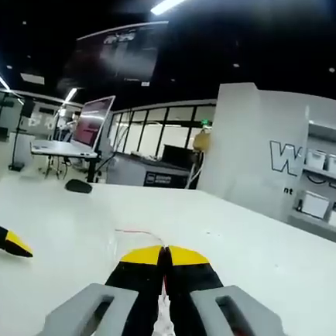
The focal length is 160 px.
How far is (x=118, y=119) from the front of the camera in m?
6.065

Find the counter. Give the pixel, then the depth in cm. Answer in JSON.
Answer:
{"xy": [275, 265], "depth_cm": 30.0}

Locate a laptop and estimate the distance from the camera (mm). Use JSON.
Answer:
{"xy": [84, 129], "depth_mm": 682}

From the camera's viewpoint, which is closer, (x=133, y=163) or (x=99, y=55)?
(x=99, y=55)

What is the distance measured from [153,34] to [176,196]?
2.528 feet

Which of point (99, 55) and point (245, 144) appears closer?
point (99, 55)

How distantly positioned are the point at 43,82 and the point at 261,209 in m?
6.498

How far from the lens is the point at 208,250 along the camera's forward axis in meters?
0.352

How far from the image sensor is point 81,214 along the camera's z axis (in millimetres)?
370

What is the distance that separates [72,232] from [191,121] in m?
4.082

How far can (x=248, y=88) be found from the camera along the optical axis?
244.2 cm

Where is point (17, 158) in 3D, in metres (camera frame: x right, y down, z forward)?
(-3.183, -0.231, 2.408)

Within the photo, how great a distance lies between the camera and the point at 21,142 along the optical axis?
238.4 centimetres

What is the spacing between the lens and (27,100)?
2135 mm

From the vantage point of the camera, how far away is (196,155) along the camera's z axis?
107.73 inches

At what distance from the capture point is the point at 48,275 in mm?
146

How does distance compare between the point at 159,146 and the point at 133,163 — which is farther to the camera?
the point at 159,146

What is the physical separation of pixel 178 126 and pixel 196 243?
4.174m

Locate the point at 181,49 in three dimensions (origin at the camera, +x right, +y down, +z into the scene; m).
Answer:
(0.248, -1.936, 2.159)
